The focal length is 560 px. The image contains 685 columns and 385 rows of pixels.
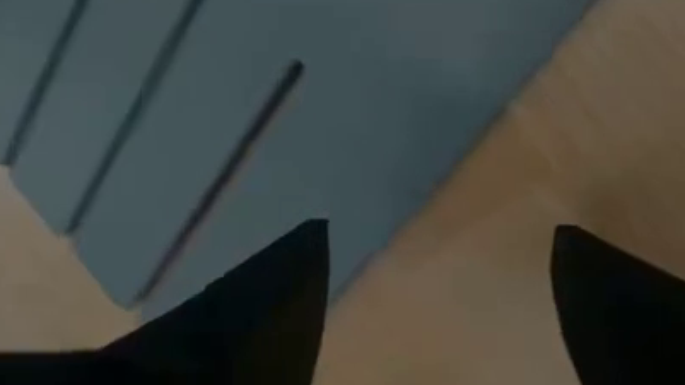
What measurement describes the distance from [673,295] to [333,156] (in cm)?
8.5

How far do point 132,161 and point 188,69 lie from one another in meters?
0.038

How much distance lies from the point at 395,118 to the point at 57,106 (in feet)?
0.391

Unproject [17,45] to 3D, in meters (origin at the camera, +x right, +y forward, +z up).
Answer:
(-0.107, 0.189, 0.049)

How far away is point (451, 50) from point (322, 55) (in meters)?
0.033

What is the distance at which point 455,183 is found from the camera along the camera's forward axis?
126 millimetres

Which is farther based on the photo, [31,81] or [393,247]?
[31,81]

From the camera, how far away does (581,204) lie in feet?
0.378

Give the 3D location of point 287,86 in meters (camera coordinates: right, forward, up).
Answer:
(-0.014, 0.141, 0.027)

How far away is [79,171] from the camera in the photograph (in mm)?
187

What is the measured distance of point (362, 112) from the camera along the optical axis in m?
0.132

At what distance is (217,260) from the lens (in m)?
0.165

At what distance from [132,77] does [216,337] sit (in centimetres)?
12.3

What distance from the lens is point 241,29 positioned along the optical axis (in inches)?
5.65

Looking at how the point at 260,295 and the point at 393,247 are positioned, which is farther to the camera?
the point at 393,247

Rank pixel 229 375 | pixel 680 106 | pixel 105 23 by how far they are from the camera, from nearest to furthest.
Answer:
pixel 229 375, pixel 680 106, pixel 105 23

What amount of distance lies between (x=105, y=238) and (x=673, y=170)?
165 mm

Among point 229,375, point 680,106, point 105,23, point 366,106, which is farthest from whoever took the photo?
point 105,23

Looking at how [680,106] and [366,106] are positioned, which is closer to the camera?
[680,106]

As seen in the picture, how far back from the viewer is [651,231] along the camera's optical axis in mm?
109

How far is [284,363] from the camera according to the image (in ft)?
0.255

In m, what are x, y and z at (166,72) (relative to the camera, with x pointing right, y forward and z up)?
(-0.050, 0.160, 0.034)

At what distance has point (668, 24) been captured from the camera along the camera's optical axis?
0.099 meters
